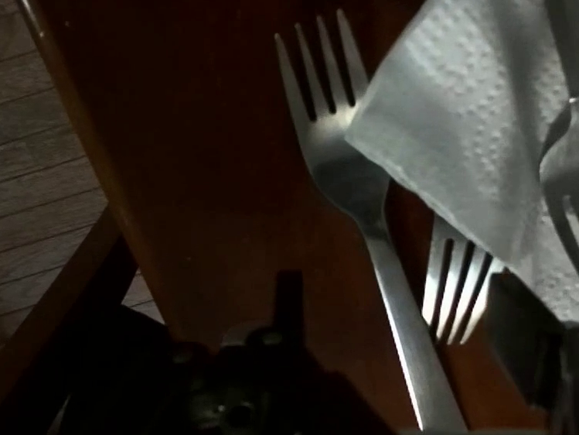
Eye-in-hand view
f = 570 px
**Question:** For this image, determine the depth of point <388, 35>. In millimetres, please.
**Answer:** Its depth is about 169 mm.

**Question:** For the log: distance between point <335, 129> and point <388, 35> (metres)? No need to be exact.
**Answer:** That's roughly 0.03 m.

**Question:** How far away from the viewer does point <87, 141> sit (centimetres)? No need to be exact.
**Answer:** Roughly 18 cm.

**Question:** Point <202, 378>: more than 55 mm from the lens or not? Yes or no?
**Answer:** yes

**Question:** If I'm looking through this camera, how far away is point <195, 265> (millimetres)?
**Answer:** Its depth is about 192 mm.

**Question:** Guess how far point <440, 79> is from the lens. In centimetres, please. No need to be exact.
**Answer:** The depth is 16 cm.

